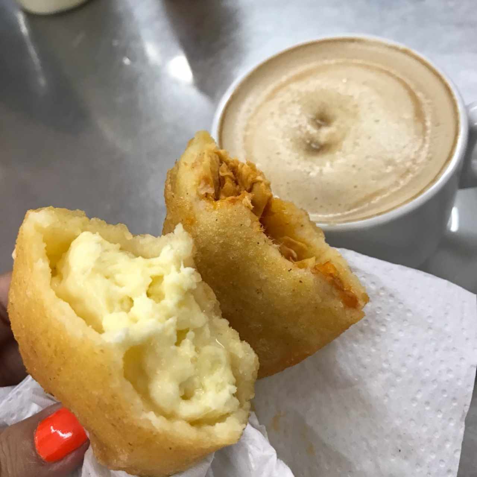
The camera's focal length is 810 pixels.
How long would a straight line from the creamy coffee crema at (344, 126) to point (434, 176) be? Answer: 4 cm
How far does the camera sit from the shredded chicken filling? Answer: 21 cm
What depth would a depth sensor at the camera report for the creamy coffee crema? Answer: 27 cm
Along the viewing direction, how far away is point (433, 324)? Answer: 24 cm
Tell me if point (388, 175) is nearer to the camera than 10 cm. Answer: nope
What is the distance between the camera and point (338, 120)? Answer: 27 cm
